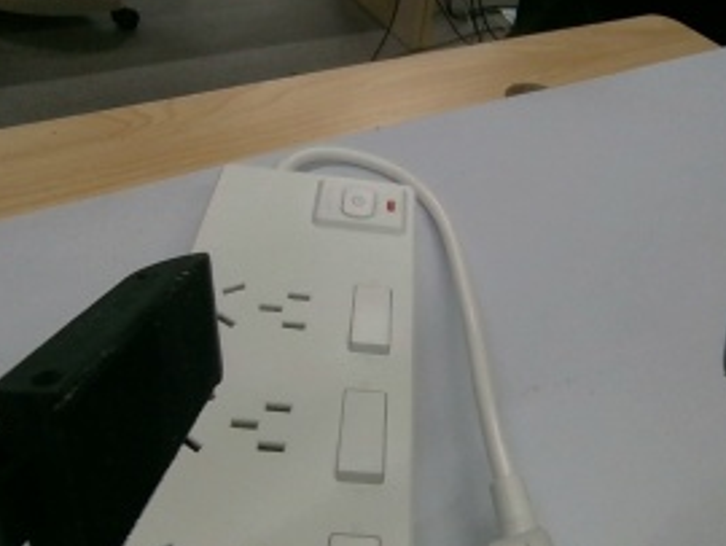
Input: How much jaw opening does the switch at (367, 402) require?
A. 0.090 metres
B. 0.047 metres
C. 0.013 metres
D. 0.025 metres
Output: C.
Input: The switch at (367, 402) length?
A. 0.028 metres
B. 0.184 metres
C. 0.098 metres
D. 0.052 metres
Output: A.
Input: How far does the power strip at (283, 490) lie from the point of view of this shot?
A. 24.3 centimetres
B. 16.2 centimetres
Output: B.
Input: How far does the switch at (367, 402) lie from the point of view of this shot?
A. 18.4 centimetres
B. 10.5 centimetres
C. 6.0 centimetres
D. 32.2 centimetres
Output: A.
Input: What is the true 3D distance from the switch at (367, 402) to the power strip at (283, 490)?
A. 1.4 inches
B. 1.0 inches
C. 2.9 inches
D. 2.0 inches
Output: A.
